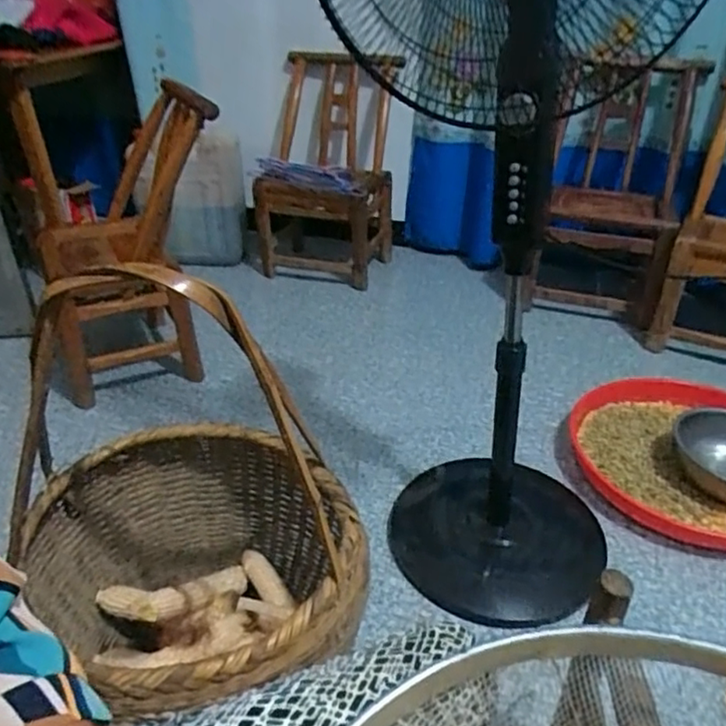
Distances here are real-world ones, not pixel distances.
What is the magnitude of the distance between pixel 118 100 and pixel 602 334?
142.9cm

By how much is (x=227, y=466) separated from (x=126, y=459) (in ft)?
0.45

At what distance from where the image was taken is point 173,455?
2.838ft

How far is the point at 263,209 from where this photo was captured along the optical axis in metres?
1.72

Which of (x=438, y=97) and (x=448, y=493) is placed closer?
(x=438, y=97)

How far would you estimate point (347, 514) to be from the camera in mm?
708

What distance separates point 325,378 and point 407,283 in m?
0.55

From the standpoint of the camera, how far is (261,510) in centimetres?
90.7

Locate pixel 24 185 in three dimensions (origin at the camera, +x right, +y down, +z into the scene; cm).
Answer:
(-89.7, -47.0, 165.1)

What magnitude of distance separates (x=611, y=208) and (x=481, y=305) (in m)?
0.41

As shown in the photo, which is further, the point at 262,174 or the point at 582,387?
the point at 262,174

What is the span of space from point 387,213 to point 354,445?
35.42 inches

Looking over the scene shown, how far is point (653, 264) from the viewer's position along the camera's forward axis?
157.2cm

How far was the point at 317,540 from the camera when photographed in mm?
886

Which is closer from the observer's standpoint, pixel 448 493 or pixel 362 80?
pixel 448 493

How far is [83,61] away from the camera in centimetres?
154.7

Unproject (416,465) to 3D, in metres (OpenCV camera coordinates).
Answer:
(0.103, 0.198, 1.201)

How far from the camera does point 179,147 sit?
1.23 meters

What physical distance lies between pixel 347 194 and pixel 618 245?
70.0cm

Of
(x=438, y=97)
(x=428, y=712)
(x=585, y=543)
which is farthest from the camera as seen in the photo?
(x=585, y=543)

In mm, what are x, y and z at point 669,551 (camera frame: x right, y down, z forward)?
(508, 313, 1032)

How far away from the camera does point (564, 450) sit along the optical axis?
1.26 metres

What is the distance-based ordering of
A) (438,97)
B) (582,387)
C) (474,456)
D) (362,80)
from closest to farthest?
(438,97), (474,456), (582,387), (362,80)
